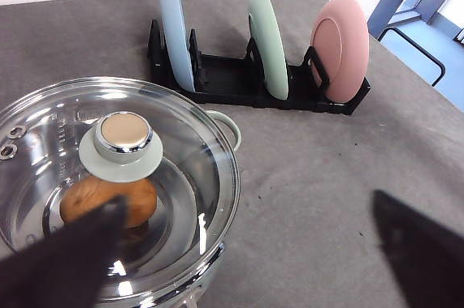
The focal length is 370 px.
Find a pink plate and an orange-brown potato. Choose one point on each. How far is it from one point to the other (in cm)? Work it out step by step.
Pink plate: pixel (339, 36), depth ≈ 63.8 cm
Orange-brown potato: pixel (90, 192), depth ≈ 37.0 cm
Gap across the image ≈ 37.5 cm
Depth gap = 63.8 − 37.0 = 26.8 cm
Distance = √(gap across the image² + depth gap²) = √(37.5² + 26.8²) = 46.1 cm
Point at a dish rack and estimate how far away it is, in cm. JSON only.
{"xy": [225, 80], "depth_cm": 70.1}
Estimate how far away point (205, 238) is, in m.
0.347
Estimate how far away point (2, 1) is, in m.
0.658
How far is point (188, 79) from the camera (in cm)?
56.8
